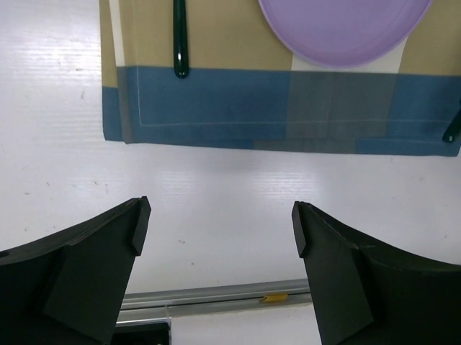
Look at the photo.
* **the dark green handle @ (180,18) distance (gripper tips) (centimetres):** 21.5
